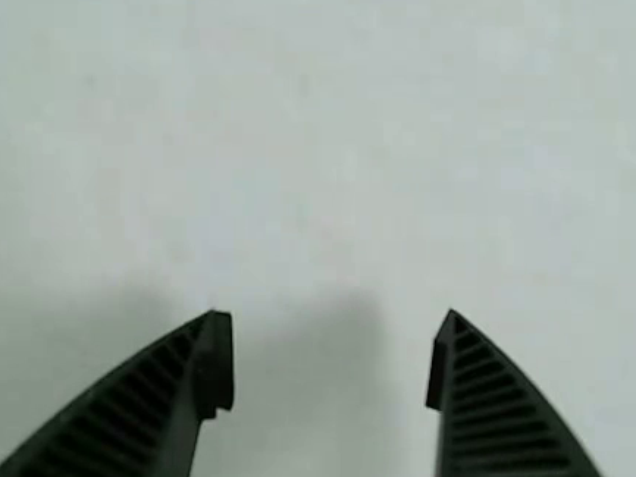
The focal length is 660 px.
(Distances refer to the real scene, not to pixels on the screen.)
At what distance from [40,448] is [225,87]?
0.094 metres

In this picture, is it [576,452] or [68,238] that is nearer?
[576,452]

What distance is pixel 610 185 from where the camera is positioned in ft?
0.499

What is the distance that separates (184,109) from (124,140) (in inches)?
0.63

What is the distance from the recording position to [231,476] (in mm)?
141

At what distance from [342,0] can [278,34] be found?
17 mm

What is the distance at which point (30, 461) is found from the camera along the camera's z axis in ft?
0.282

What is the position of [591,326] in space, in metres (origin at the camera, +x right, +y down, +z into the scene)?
(0.058, 0.019, 0.147)

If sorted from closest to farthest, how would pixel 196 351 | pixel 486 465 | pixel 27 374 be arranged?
pixel 486 465, pixel 196 351, pixel 27 374

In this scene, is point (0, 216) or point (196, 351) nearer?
point (196, 351)

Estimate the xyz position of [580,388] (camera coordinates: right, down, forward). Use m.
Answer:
(0.055, 0.032, 0.145)

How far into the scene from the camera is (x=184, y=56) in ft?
0.516

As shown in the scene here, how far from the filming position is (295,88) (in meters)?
0.155

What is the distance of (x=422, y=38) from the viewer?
15.8 centimetres

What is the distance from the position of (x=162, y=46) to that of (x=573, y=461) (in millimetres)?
125

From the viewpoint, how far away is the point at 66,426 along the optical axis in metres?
0.093

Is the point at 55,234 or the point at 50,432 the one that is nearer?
the point at 50,432

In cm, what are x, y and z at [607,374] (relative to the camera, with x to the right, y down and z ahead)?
(6.1, 2.9, 14.6)

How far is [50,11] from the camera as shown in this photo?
0.524ft

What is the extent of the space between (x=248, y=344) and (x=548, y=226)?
7.1 cm

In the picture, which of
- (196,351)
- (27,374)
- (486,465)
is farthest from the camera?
(27,374)

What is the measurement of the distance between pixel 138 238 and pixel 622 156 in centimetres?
11.0

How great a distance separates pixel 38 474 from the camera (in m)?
0.085
